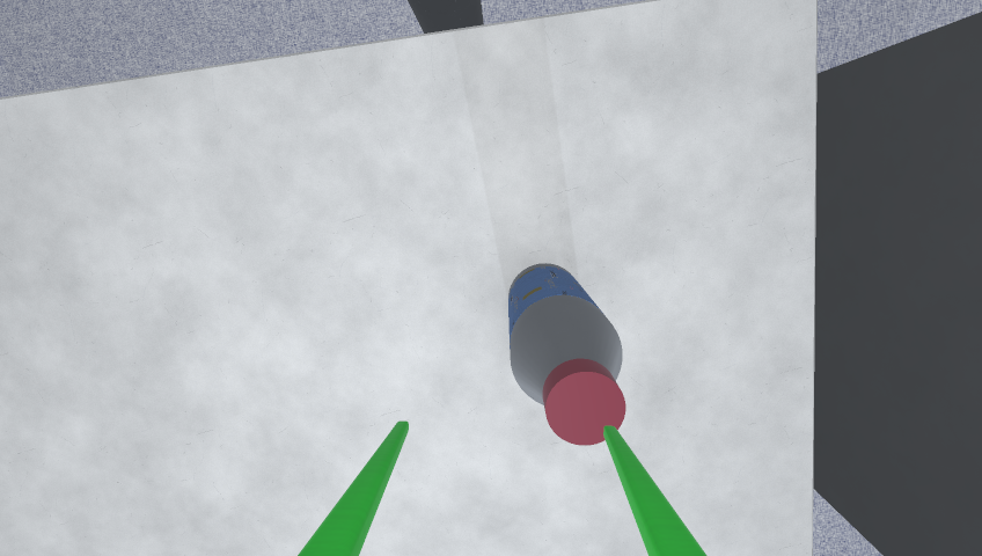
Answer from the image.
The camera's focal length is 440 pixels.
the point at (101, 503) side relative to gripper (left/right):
left
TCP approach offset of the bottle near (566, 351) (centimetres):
4.8
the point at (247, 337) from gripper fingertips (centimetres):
28.6
